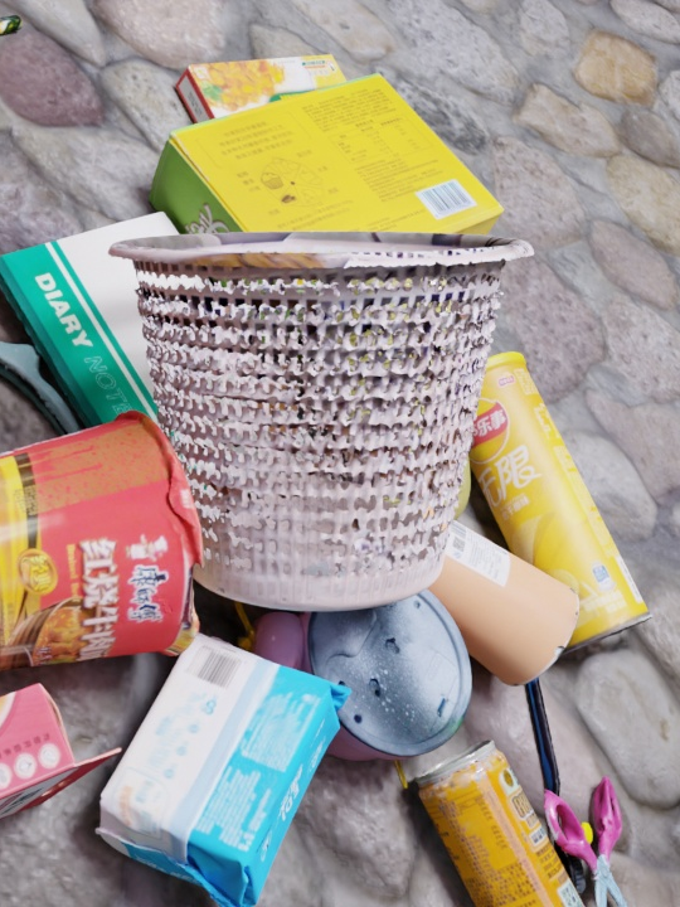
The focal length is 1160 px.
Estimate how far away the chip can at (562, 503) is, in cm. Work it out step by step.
Edge pixels: (488, 360), (621, 631)
Physical size parallel to the image plane ≈ 21.9 cm
Size in the image = √((621 − 488)² + (631 − 360)²) = 302 px
Depth = focal length × physical size ÷ size in the image = 1160 × 21.9 ÷ 302 = 84.1 cm
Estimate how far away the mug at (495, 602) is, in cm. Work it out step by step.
Edge pixels: (437, 576), (562, 651)
Physical size parallel to the image plane ≈ 9.6 cm
Size in the image = √((562 − 437)² + (651 − 576)²) = 146 px
Depth = focal length × physical size ÷ size in the image = 1160 × 9.6 ÷ 146 = 76.3 cm
